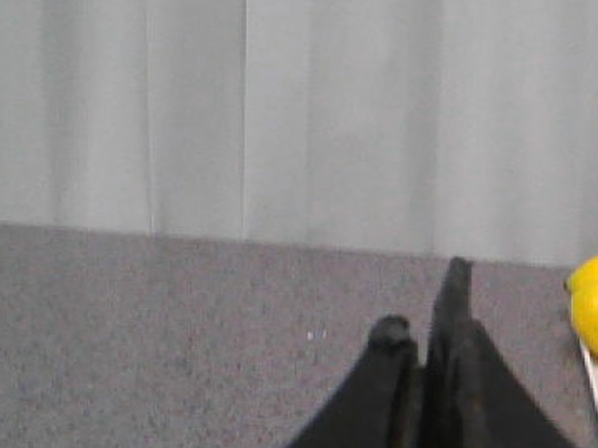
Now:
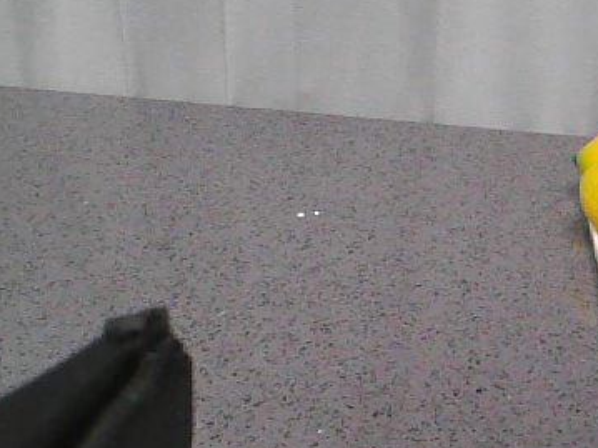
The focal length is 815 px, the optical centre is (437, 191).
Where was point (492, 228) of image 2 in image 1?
hidden
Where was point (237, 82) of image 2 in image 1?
[251, 219]
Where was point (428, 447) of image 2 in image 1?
out of view
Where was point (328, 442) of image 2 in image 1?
out of view
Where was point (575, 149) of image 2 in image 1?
[565, 275]
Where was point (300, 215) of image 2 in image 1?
[310, 336]
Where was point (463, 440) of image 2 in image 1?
out of view
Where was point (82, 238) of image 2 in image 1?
[106, 358]
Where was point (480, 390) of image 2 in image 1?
out of view
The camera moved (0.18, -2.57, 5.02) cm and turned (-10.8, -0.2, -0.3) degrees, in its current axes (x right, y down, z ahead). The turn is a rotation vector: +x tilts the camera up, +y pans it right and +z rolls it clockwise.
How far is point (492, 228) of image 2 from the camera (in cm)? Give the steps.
Match in image 1: hidden, so can't triangulate
Depth: about 57.8 cm
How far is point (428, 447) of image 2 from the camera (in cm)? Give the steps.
Match in image 1: out of view, so can't triangulate
Depth: about 39.3 cm
